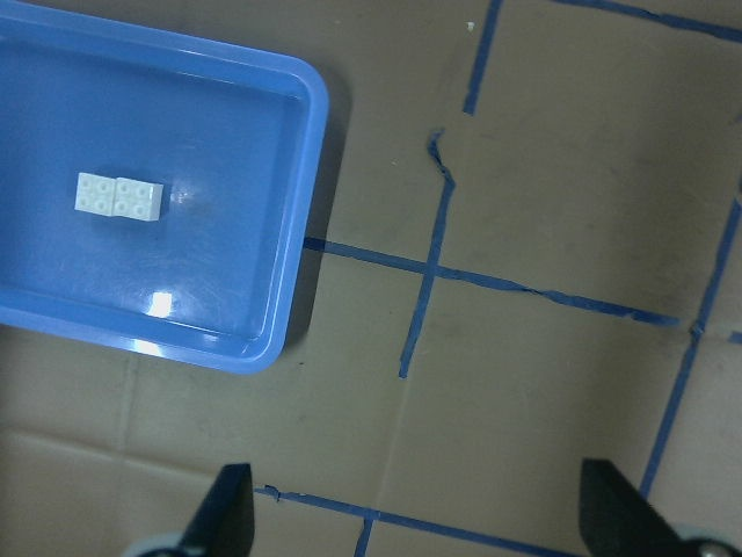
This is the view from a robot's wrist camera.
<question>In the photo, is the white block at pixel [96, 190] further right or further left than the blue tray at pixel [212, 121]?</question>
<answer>left</answer>
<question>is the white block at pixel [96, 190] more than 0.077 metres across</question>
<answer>Nope</answer>
